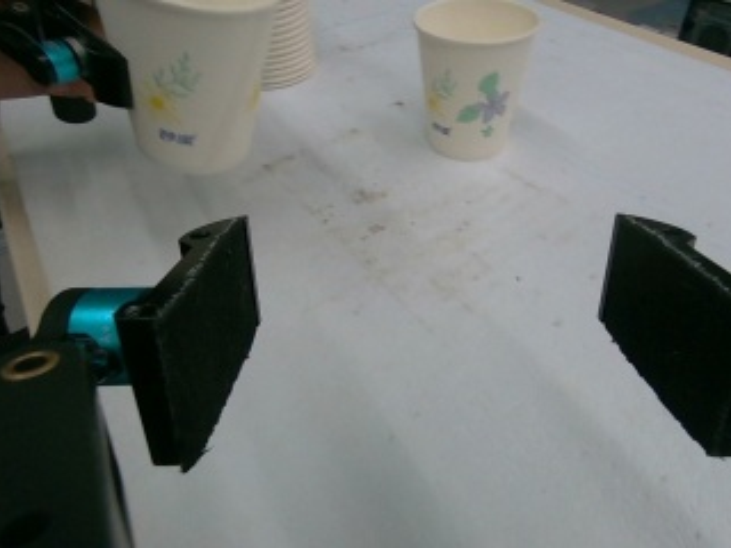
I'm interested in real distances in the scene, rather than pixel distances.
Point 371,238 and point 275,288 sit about 2.3 inches from each other.
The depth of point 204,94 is 8.1 inches.
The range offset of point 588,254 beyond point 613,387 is 2.1 inches.
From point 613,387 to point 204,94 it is 8.2 inches.
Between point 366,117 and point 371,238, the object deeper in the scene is point 366,117.
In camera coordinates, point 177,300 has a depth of 3.0 inches.
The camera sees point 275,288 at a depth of 10.1 inches.
